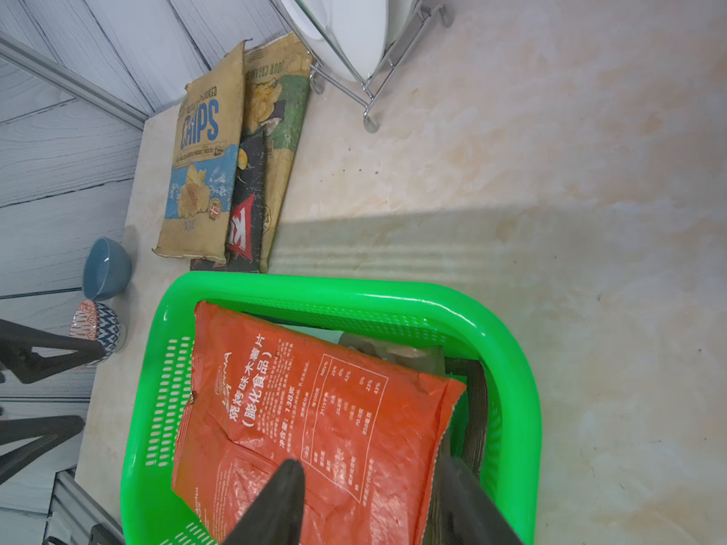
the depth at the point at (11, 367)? 10.9 inches.
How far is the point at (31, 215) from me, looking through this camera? 23.1 inches.
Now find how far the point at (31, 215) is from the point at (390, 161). 27.3 inches.
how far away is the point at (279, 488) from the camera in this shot 3.0 inches.
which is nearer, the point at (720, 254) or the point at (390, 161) The point at (720, 254).
